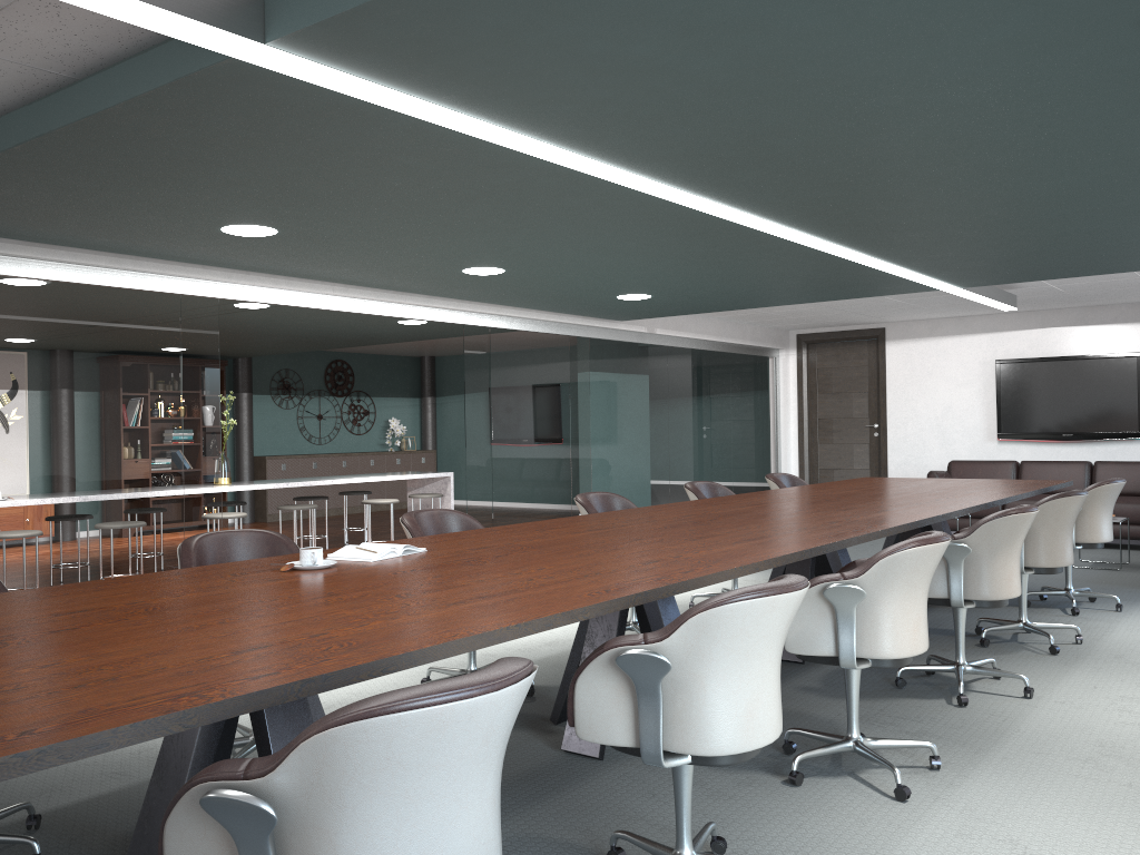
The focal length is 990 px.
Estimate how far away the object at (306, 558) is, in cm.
287.5
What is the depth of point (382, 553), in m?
3.122
